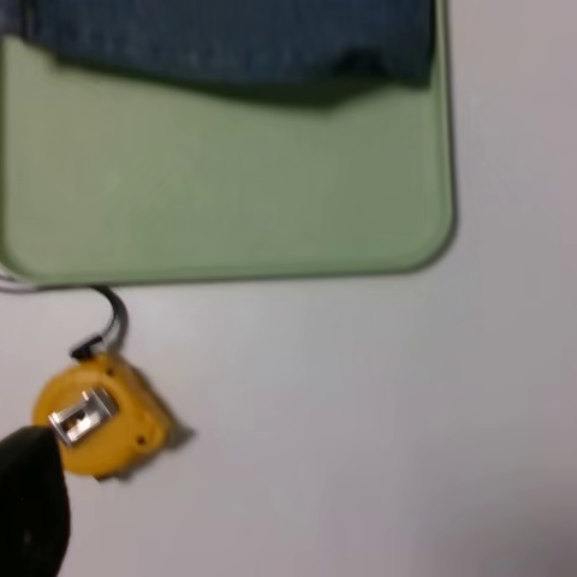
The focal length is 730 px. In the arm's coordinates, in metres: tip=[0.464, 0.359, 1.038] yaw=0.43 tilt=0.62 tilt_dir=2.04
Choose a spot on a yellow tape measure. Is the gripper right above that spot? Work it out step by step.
Yellow tape measure: at (99, 418)
Spot straight below the gripper: (358, 459)
Offset right in the picture ≈ -0.138 m
Offset up in the picture ≈ 0.024 m
Picture right, in the arm's axes = (cos(yaw), sin(yaw)) = (cos(0.43), sin(0.43)) = (0.909, 0.417)
Picture up, in the arm's axes = (-sin(yaw), cos(yaw)) = (-0.417, 0.909)
Move = offset right · picture right + offset up · picture up = -0.138 · (0.909, 0.417) + 0.024 · (-0.417, 0.909) = (-0.135, -0.036) m
New position = tip + move = (0.464, 0.359) + (-0.135, -0.036) = (0.329, 0.323) m
Length of the move = √((-0.135)² + (-0.036)²) = 0.140 m
Lined up (within 0.02 m)? 0.140 ≥ 0.02, so no
